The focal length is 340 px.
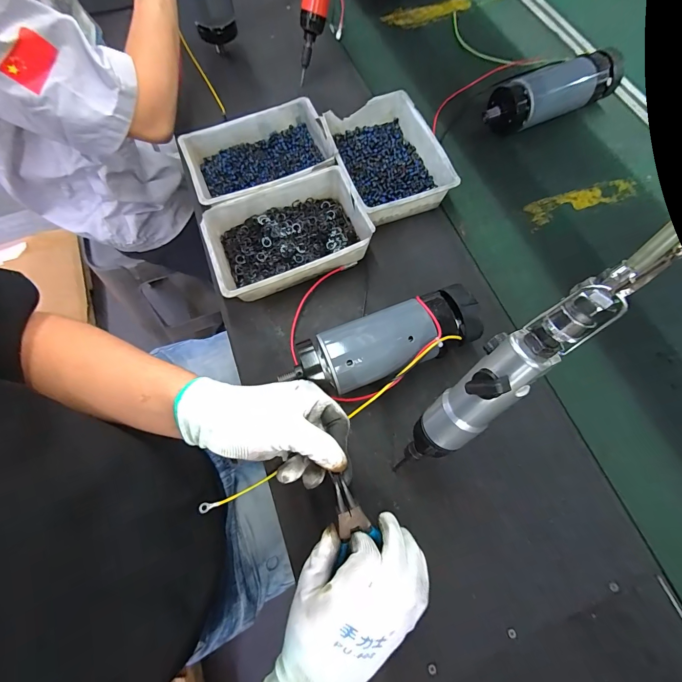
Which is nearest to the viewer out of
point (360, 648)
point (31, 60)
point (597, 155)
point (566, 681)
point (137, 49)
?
point (360, 648)

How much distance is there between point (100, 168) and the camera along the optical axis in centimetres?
57.8

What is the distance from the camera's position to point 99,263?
821 millimetres

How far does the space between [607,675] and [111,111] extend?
847 mm

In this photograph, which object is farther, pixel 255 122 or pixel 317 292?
pixel 255 122

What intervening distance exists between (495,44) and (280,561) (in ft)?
3.425

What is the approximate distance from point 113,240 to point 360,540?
746 millimetres

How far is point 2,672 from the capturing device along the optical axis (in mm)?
229

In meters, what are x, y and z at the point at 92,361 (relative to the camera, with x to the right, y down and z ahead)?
(-0.234, 0.020, 0.324)

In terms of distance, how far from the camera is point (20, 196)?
0.652 metres

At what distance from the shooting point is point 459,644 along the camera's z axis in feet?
1.070

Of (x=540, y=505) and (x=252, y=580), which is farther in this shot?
(x=252, y=580)

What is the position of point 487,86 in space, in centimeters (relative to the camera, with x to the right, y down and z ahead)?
(25.8, -44.8, 60.6)

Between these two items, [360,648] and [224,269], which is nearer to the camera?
[360,648]

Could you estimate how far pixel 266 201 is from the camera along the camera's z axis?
47.8 centimetres

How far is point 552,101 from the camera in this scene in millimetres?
559

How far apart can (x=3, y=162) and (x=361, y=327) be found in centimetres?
64.4

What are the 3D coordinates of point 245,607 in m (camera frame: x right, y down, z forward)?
(-0.130, 0.365, 0.471)

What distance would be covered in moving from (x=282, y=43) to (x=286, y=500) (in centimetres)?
81.3

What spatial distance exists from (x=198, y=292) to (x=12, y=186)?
2.658 feet

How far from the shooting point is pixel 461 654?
1.056 ft

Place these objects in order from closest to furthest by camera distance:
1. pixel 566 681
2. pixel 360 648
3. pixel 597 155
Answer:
pixel 360 648, pixel 566 681, pixel 597 155

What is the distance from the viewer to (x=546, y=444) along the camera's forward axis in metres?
0.380
